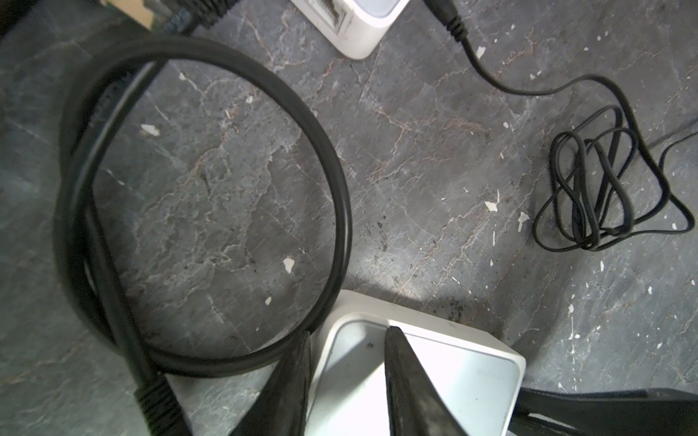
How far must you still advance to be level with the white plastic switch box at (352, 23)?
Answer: 0.042 meters
